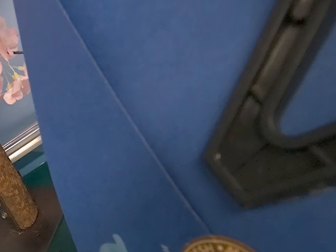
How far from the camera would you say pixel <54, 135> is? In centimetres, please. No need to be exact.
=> About 10 cm from the camera.
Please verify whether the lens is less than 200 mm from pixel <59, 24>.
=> yes
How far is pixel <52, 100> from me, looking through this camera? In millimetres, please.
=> Estimated at 101 mm.
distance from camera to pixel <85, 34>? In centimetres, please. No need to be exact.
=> The camera is 10 cm from pixel <85, 34>.
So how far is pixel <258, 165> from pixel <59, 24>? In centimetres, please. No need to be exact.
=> Looks like 7 cm.
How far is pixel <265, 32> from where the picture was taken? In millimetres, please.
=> 75 mm, roughly.
